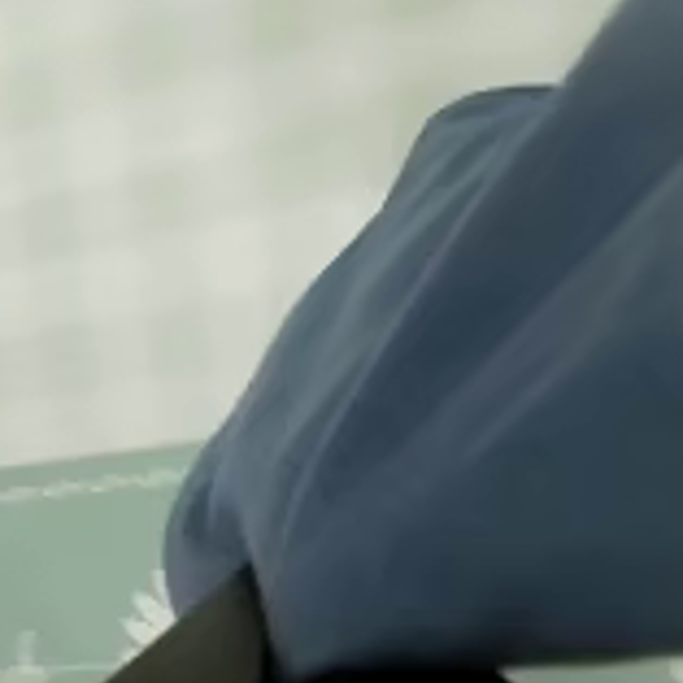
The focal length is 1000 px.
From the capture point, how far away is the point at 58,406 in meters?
0.60

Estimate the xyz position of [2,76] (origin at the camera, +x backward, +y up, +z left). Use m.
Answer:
(-0.594, 0.159, 0.203)

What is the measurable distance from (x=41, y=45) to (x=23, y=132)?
0.168 feet

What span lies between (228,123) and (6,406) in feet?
0.76

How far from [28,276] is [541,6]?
1.087 ft

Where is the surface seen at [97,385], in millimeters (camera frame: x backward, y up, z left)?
(-593, -26, 147)

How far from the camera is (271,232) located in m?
0.54

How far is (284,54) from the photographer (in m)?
0.53

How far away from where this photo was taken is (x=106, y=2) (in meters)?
0.56

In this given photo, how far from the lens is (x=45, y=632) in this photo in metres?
0.63

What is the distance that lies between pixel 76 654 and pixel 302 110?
1.210 feet

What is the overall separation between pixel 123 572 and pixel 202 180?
24.4cm

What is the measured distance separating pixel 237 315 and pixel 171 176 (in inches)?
3.41

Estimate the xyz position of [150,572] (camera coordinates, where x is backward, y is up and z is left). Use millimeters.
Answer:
(-596, -140, 116)

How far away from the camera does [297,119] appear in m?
0.53

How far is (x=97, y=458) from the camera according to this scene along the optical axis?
600 mm

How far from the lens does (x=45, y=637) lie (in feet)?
2.08

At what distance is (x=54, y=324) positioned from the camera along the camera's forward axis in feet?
1.97
